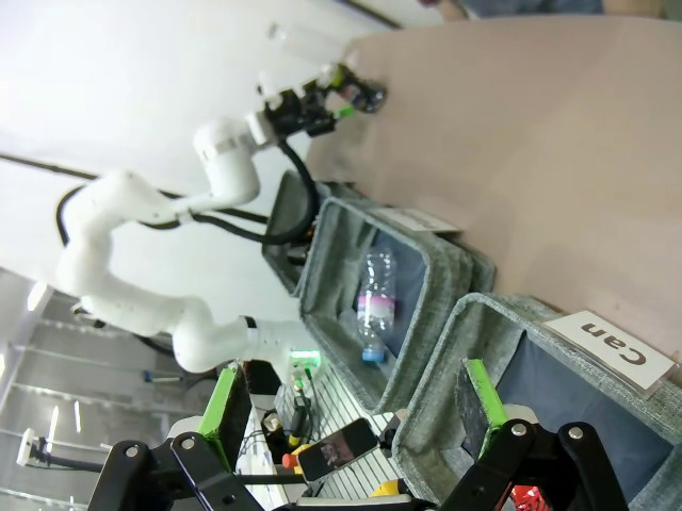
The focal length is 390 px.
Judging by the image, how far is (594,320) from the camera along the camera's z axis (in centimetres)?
29.3

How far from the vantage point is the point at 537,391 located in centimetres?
34.3

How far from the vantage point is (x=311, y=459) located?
69.8 cm

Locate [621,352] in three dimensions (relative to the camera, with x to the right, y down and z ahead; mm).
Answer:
(218, 70, 240)

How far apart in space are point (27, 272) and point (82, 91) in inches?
38.48

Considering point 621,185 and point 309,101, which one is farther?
point 309,101

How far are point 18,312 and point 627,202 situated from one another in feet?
15.140

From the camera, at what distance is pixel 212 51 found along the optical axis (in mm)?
1165

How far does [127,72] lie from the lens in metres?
1.115

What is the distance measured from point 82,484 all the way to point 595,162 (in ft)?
11.336

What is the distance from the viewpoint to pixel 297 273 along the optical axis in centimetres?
87.9

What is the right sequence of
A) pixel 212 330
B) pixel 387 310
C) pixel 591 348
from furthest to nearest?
pixel 212 330, pixel 387 310, pixel 591 348

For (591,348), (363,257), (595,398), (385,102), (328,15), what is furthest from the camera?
(328,15)

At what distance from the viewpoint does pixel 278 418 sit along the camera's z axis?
1.237 metres

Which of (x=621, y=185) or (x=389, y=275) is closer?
(x=621, y=185)

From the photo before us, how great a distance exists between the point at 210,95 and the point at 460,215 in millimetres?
1121

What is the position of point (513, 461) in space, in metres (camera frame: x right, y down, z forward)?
(0.042, 0.048, 0.079)

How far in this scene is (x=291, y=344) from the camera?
1.029m

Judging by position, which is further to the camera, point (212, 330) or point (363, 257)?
point (212, 330)

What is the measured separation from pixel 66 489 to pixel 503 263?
10.886ft

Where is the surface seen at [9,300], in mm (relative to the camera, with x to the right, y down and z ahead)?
(-3554, 400, 3016)

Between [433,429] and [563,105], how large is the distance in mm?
403

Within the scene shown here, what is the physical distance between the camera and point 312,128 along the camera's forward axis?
29.30 inches
